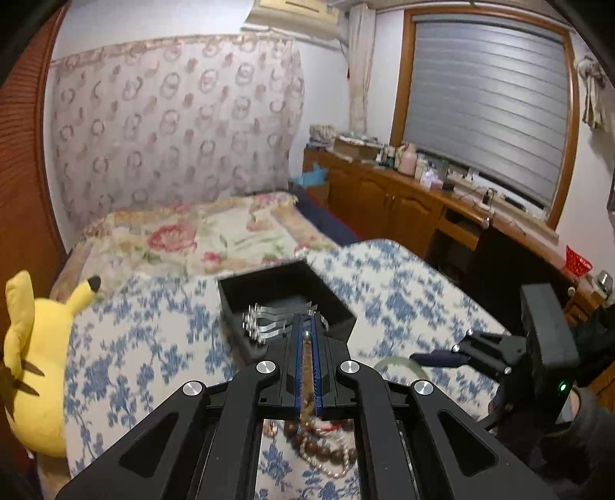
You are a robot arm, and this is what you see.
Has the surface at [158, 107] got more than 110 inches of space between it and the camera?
no
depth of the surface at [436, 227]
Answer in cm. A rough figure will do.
128 centimeters
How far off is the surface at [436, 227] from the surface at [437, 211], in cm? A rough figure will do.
10 centimeters
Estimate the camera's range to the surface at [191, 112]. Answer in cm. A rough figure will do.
147 centimeters
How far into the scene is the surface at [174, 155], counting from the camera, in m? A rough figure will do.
1.59 meters
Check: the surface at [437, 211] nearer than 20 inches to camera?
no
